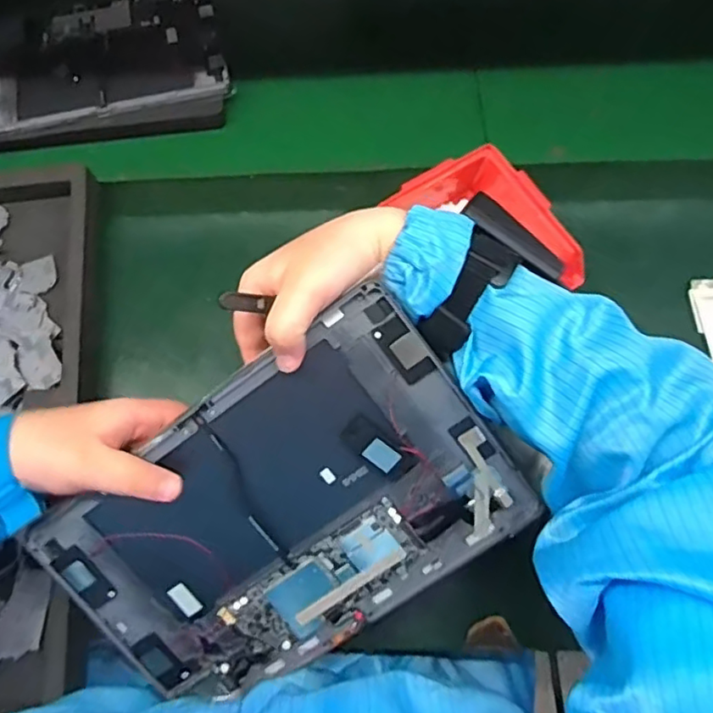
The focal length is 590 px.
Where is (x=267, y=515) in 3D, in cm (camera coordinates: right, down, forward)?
(-5.4, 9.0, 35.3)

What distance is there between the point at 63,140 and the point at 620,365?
20.57 inches

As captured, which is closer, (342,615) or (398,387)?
(398,387)

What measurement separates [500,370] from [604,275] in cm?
26.6

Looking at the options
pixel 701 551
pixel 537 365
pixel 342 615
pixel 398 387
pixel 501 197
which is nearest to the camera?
pixel 701 551

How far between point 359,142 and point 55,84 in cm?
31.1

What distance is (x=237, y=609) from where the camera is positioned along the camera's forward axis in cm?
36.5

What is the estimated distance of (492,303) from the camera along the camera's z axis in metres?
0.31

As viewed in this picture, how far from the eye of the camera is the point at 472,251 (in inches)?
12.49

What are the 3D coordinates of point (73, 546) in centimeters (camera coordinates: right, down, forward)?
(-16.8, 11.0, 34.7)

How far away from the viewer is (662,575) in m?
0.25

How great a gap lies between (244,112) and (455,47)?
0.38m

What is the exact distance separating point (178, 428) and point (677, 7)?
2.545ft

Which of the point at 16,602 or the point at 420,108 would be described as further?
the point at 420,108

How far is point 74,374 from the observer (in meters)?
0.44

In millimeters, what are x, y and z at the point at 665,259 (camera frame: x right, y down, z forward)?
(261, -86, 533)

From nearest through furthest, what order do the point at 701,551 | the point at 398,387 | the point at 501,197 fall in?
the point at 701,551, the point at 398,387, the point at 501,197

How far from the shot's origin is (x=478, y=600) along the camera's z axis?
0.44 meters

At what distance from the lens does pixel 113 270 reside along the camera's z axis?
1.641 ft

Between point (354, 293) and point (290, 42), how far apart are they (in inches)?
22.91

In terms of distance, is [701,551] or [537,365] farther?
[537,365]

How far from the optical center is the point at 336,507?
1.162 ft

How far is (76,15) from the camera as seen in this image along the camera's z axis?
562 mm
